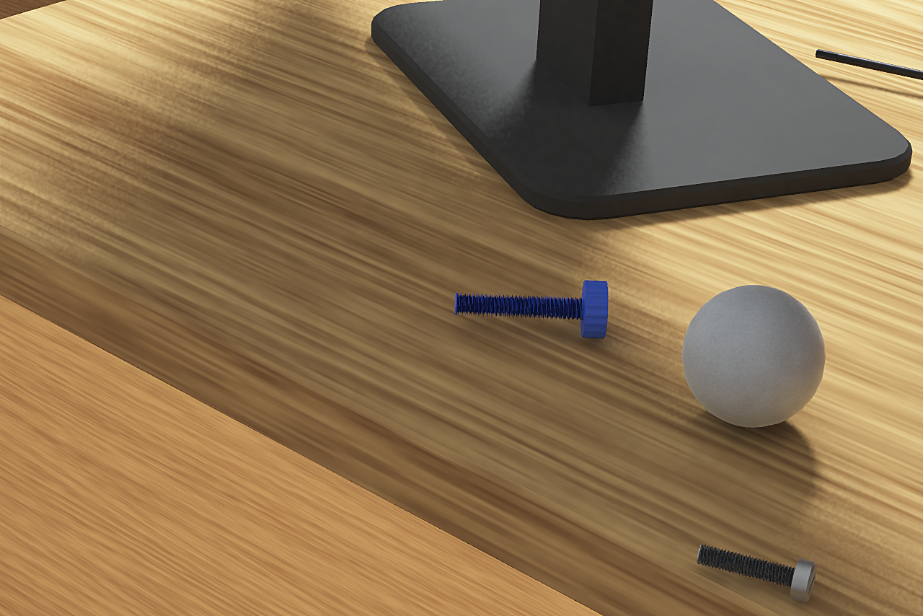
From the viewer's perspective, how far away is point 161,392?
2.022 m

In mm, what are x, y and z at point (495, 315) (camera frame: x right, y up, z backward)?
(12, -3, -671)

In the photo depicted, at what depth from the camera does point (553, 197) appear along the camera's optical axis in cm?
73.8

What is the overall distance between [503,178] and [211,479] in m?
1.170

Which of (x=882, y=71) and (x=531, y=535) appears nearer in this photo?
(x=531, y=535)

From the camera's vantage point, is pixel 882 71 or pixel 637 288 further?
pixel 882 71

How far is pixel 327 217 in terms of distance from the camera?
0.732 m

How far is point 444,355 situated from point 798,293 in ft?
0.447

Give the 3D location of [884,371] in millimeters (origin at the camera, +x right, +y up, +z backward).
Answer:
(140, -21, -650)

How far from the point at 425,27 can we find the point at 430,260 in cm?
21.0

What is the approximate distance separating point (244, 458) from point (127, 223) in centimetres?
121.7

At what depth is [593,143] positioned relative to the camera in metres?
0.779

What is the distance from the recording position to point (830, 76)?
34.80 inches

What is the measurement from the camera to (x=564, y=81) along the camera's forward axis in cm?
83.2

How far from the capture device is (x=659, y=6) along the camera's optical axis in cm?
92.4

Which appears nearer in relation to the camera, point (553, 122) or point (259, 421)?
point (259, 421)

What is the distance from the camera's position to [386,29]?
0.880m
